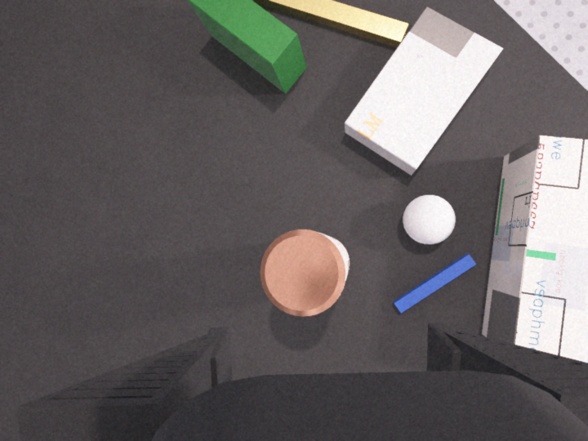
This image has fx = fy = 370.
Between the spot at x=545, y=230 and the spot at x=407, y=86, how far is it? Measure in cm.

Roughly 15.9 centimeters.

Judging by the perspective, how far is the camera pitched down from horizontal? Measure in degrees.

Roughly 80 deg.

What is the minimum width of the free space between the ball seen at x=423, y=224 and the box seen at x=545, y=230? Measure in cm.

Roughly 4.0 centimeters.

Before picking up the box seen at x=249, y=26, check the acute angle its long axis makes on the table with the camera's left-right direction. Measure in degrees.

Roughly 41 deg.

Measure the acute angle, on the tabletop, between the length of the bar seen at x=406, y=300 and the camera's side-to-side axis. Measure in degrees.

Roughly 34 deg.

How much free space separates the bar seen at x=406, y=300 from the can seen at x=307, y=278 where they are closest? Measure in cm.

Roughly 4.8 centimeters.

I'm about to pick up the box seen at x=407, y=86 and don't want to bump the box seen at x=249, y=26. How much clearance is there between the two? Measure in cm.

Roughly 7.0 centimeters.

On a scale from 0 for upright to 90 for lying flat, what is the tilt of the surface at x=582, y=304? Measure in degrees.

Roughly 90 deg.

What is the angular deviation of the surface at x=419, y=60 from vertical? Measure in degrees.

Roughly 90 deg.

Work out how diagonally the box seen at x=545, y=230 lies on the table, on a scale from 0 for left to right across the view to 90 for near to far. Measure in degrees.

Roughly 81 deg.

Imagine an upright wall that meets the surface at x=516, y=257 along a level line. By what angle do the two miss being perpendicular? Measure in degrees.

Roughly 90 deg.

